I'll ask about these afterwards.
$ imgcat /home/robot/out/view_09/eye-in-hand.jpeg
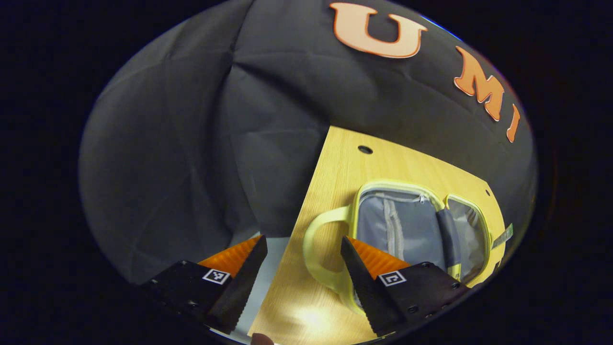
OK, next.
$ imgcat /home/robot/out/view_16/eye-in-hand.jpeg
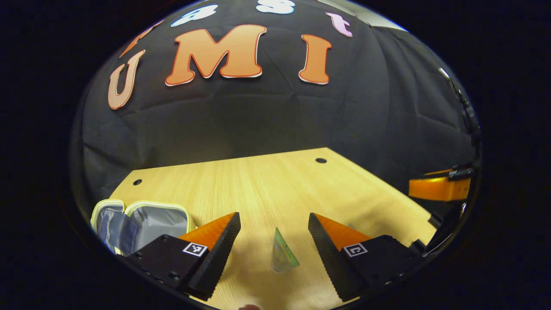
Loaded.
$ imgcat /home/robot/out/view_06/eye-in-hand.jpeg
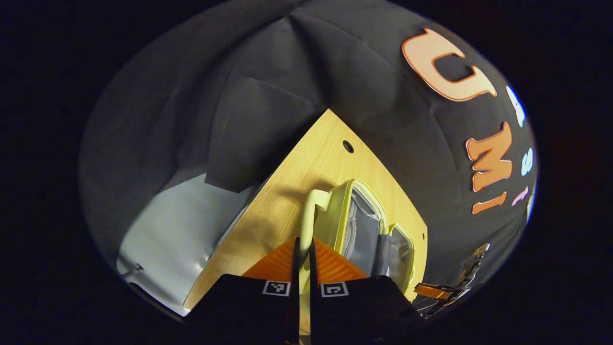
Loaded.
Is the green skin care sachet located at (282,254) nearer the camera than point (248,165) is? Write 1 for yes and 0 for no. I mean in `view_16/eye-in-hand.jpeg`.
1
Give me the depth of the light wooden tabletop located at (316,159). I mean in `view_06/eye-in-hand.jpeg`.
36.8 centimetres.
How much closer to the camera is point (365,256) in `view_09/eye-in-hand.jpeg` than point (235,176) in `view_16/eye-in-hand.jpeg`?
38.3 centimetres.
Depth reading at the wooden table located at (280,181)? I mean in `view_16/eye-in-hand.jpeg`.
46.4 centimetres.
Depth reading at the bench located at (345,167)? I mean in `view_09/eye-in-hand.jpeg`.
38.4 centimetres.
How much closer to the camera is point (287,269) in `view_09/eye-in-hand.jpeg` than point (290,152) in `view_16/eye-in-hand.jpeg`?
53.7 centimetres.
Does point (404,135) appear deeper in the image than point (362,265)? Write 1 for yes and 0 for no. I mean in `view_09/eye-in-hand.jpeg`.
1
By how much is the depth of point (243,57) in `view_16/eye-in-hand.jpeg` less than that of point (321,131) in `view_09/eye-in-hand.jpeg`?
22.5 centimetres.
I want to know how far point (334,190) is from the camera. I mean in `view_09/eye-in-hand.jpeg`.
31.3 centimetres.
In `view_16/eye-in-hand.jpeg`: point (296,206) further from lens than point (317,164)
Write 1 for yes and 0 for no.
0
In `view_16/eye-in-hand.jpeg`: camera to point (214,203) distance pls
34.3 centimetres.
